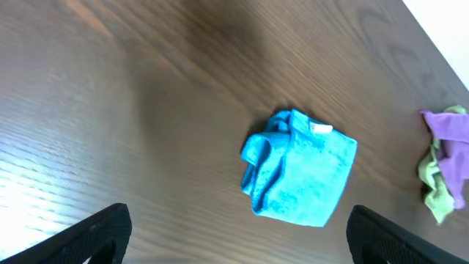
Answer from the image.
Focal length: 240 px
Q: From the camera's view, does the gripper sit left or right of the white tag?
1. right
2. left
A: 2
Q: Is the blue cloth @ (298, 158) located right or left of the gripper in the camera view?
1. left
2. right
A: 2
